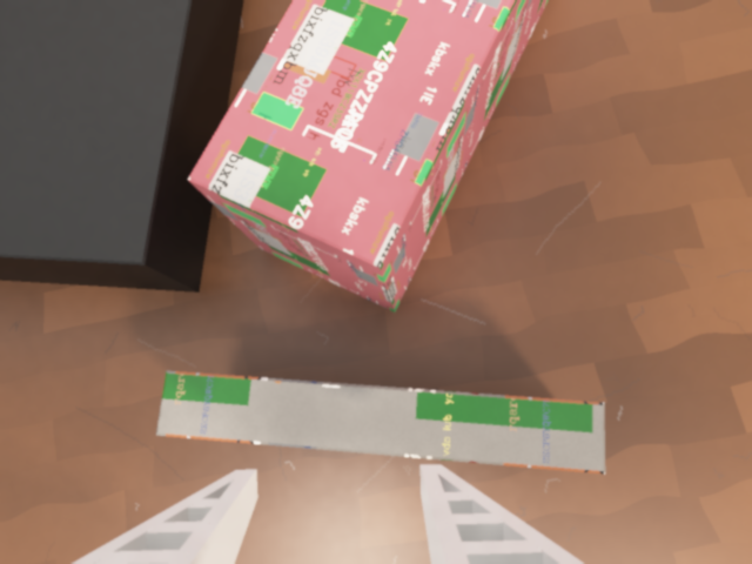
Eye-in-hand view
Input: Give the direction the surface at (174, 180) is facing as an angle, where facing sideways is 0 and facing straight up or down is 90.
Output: 0 degrees
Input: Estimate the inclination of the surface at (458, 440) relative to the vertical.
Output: 90 degrees
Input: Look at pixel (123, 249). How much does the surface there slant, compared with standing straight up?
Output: 90 degrees
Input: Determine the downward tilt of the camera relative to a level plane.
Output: 76 degrees
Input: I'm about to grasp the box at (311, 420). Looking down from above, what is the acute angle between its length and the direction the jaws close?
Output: 6 degrees
